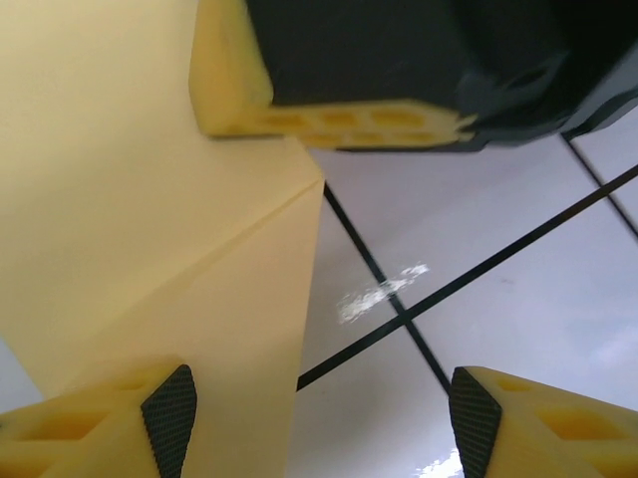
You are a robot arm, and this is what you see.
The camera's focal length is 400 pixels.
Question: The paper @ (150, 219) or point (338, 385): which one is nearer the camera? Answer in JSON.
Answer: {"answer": "paper @ (150, 219)"}

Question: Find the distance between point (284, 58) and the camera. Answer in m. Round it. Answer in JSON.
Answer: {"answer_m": 0.07}

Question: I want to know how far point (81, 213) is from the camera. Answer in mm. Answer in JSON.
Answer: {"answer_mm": 100}

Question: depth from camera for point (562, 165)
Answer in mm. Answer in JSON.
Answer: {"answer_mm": 162}

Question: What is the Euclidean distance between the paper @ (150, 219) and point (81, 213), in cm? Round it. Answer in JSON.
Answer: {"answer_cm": 2}

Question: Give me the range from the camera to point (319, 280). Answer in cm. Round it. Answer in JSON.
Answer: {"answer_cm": 15}

